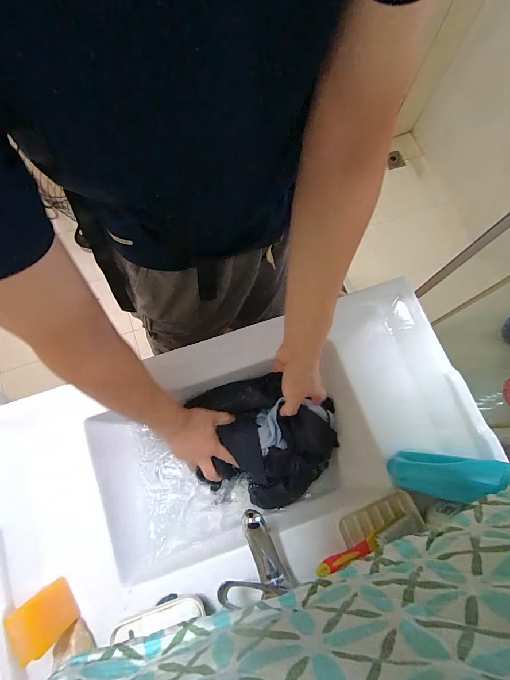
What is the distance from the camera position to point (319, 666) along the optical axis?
162 millimetres

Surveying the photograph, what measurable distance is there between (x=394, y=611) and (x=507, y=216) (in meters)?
0.765

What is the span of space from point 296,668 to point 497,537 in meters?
0.171

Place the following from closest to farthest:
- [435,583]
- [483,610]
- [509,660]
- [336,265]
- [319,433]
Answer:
[509,660] < [483,610] < [435,583] < [336,265] < [319,433]

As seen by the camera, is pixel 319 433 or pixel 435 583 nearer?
pixel 435 583

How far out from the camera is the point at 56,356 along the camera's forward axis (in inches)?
12.59

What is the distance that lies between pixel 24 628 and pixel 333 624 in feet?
1.380

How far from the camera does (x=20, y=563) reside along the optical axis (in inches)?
17.69

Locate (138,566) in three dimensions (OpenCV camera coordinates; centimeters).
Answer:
(-19.9, 38.4, 51.2)

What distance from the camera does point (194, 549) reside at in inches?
22.15

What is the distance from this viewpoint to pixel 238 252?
0.533 metres

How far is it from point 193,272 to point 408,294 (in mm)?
395

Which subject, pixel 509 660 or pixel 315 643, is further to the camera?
pixel 315 643

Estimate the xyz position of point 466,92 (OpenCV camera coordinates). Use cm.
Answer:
(93.2, -109.1, 159.3)

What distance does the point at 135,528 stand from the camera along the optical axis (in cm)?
54.3

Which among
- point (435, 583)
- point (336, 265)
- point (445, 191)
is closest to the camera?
point (435, 583)

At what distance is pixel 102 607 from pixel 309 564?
32.8cm

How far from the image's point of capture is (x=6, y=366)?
1335mm

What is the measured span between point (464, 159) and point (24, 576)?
2138 millimetres

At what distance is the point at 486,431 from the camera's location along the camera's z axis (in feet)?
1.757

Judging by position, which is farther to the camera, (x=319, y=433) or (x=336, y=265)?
(x=319, y=433)

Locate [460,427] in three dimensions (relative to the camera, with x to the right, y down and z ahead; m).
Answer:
(0.338, 0.148, 0.550)

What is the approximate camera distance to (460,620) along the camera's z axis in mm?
176
